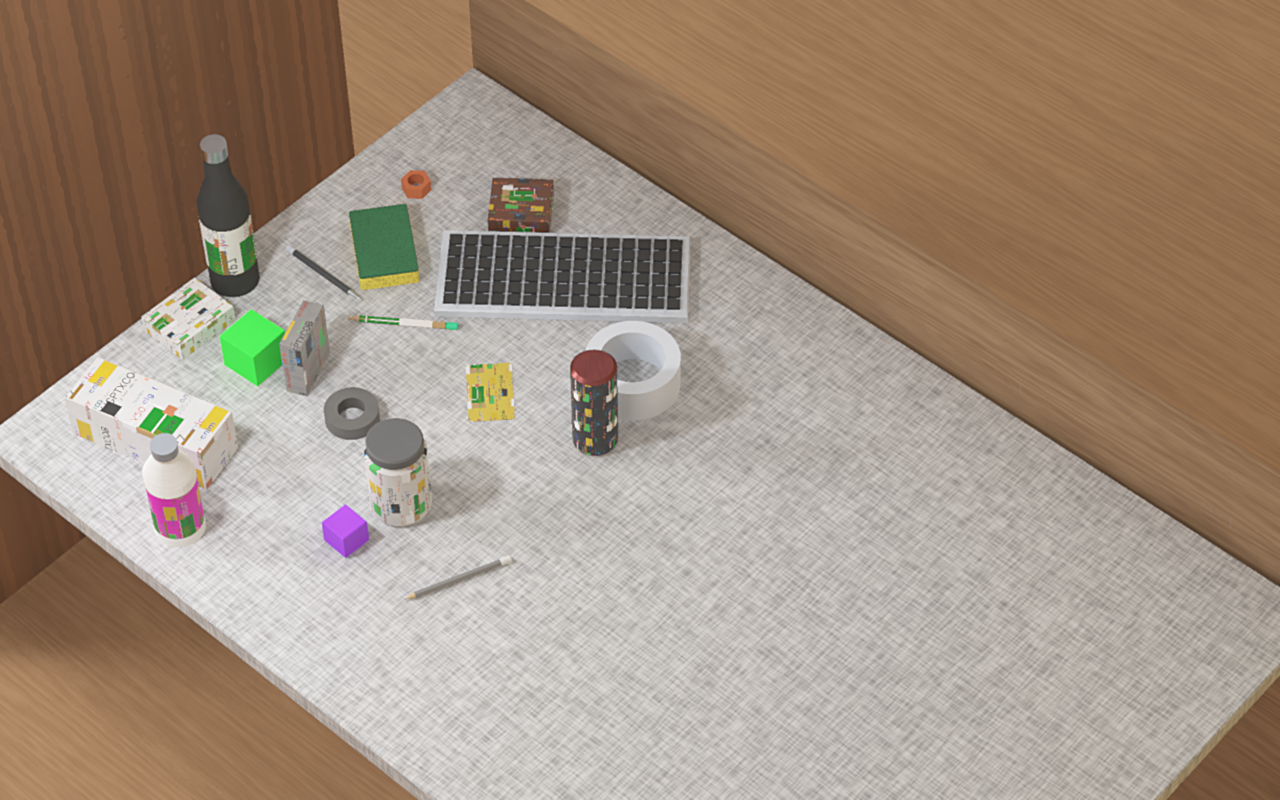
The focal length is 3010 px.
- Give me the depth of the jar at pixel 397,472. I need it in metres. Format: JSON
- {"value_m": 3.31}
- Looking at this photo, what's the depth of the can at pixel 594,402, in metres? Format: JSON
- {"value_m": 3.37}
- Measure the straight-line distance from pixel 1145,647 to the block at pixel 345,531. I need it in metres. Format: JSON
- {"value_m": 0.89}
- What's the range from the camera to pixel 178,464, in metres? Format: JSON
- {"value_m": 3.28}
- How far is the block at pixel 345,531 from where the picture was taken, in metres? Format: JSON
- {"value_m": 3.34}
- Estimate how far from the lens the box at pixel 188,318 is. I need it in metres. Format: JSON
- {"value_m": 3.55}
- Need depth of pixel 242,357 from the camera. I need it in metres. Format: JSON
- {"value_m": 3.49}
